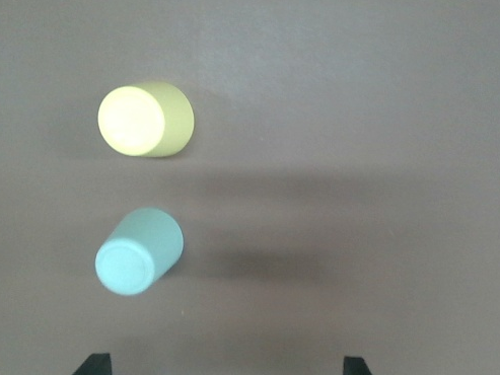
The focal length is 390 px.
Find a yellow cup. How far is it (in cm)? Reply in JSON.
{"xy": [145, 117], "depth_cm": 32.1}
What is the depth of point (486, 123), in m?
0.388
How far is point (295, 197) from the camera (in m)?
0.417
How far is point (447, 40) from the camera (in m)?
0.370
